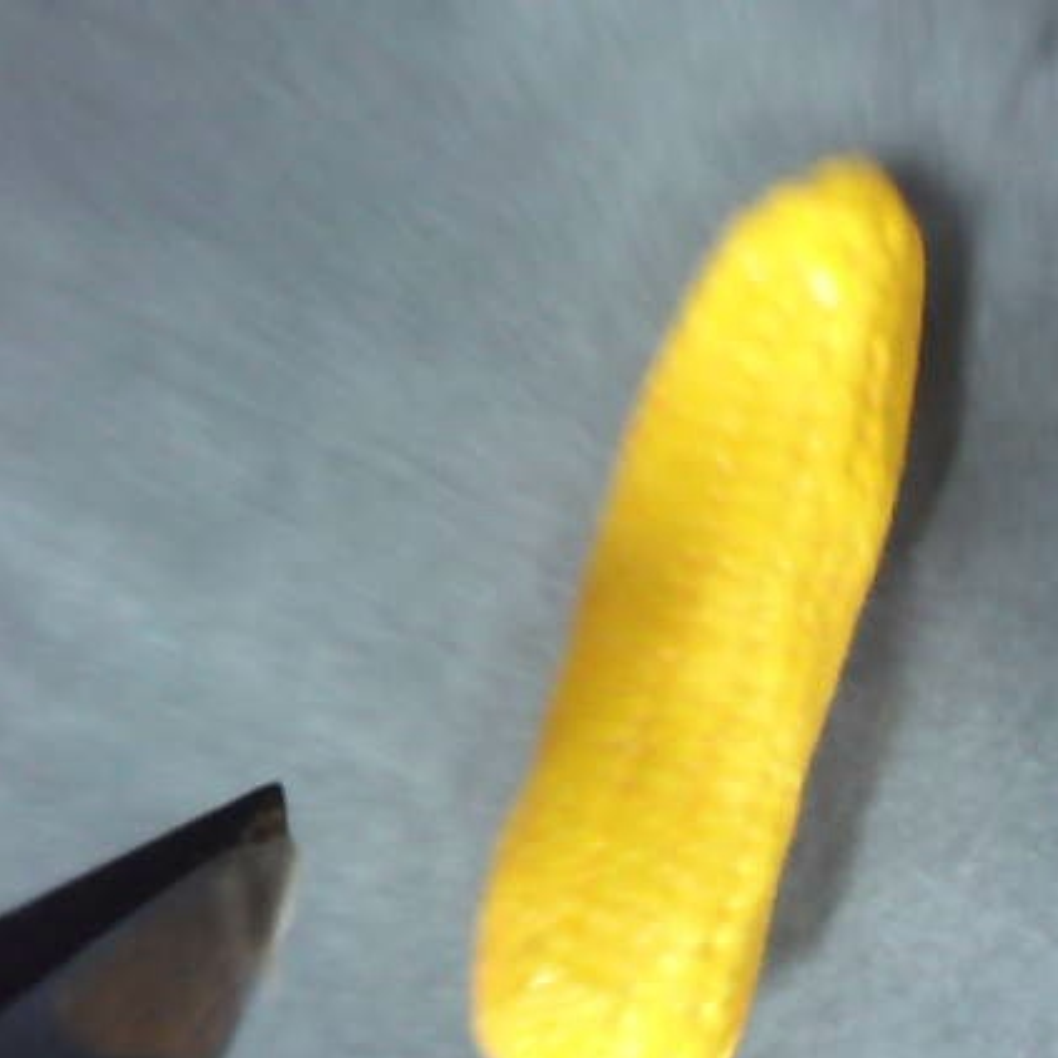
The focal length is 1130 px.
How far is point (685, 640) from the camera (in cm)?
14.8
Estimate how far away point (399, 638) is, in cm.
18.9
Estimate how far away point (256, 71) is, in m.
0.190
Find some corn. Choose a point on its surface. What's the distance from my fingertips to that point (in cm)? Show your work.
Where the fingertips would meet: at (695, 816), depth ≈ 13.4 cm
Corn: at (645, 838), depth ≈ 14.6 cm
Ahead = object depth - fingertip depth = 14.6 - 13.4 = 1.2 cm
Right of the fingertips ≈ -0.7 cm
Down from the fingertips ≈ 0.5 cm
Total distance = √(ahead² + right² + down²) = √(1.2² + (-0.7)² + 0.5²) = 1.5 cm
